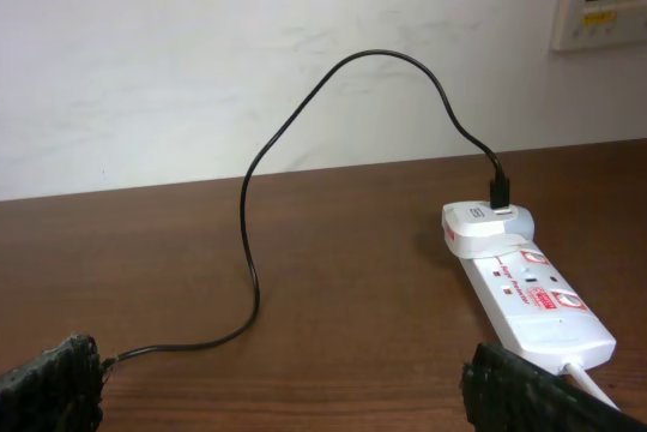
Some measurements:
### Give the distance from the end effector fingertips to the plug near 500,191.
316 mm

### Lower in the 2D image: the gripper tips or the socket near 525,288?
the gripper tips

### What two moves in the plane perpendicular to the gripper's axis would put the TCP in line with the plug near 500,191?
right by 186 mm, down by 52 mm

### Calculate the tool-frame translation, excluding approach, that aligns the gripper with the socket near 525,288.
right by 181 mm, down by 103 mm

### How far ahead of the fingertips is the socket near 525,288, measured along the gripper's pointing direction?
175 mm

